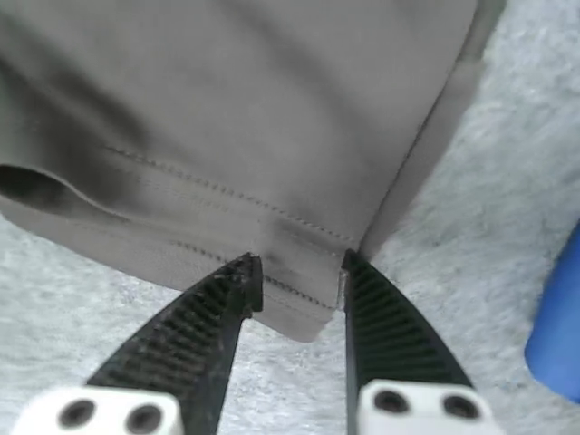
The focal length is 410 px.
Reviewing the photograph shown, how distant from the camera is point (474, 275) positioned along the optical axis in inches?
5.38

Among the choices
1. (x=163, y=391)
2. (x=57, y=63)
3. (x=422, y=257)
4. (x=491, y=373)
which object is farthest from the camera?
(x=491, y=373)

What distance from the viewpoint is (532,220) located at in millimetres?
126

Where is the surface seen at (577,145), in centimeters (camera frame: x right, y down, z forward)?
(8.1, -1.9, 11.4)

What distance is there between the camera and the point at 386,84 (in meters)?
0.107

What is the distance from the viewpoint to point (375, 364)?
0.086 m

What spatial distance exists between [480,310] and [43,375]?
0.176m

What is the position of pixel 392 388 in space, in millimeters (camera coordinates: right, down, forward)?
(21, 33, 78)

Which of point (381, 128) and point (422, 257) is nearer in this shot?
point (381, 128)

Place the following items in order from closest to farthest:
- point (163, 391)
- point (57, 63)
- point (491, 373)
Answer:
1. point (163, 391)
2. point (57, 63)
3. point (491, 373)

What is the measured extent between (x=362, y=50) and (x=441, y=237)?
0.207 ft

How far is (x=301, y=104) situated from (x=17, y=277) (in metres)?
0.119

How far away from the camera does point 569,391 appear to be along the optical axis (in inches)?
4.88

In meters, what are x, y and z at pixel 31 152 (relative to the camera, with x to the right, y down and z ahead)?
(-0.067, -0.016, 0.109)

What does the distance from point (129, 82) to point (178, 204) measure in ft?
0.126

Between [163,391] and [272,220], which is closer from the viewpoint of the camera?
[163,391]

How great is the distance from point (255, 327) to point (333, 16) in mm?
108

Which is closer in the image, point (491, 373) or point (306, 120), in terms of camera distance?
point (306, 120)

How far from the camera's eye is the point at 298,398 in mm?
172

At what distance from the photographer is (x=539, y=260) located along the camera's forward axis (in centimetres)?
13.3

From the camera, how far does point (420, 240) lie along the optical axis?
0.431 feet

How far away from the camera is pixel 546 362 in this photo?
12.8 centimetres

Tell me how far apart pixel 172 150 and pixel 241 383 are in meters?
0.102
